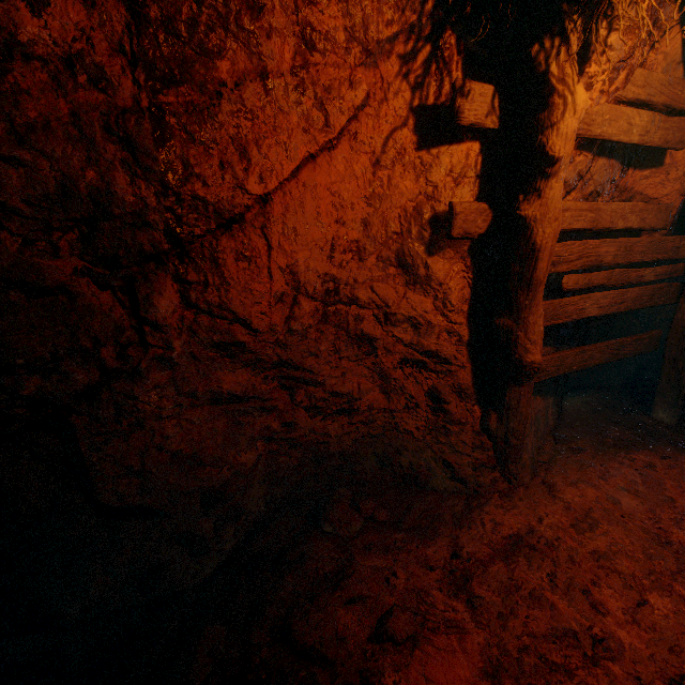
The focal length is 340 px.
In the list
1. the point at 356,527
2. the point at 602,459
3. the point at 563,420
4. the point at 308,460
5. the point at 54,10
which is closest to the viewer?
the point at 54,10

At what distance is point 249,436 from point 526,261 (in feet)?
7.76

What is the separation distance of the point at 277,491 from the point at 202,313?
64.7 inches

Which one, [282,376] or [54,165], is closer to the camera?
[54,165]

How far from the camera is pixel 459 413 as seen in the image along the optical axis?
2.88 m

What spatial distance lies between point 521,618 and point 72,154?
139 inches

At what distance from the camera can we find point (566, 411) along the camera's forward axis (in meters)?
4.29

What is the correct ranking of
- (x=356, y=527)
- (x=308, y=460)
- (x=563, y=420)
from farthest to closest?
(x=563, y=420), (x=308, y=460), (x=356, y=527)

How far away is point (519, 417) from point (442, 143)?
2127mm

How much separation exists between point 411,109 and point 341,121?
1.67 ft

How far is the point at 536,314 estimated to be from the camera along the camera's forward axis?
2.47 metres

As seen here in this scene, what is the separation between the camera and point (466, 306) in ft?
8.98

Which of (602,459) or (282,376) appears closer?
(282,376)

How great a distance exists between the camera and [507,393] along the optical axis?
2.67 m

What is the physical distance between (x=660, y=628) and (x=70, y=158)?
13.3 feet

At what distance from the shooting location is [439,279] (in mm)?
2637

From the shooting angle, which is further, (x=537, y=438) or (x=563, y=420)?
(x=563, y=420)

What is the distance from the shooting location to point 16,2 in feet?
4.98

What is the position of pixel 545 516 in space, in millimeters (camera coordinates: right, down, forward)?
(1552, 1331, 2621)

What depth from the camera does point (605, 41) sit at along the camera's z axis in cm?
237

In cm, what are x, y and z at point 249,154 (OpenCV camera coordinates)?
(-53, -108, 197)

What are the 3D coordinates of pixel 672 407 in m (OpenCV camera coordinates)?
(3.78, 0.74, 3.93)

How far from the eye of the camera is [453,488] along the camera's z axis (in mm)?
2945
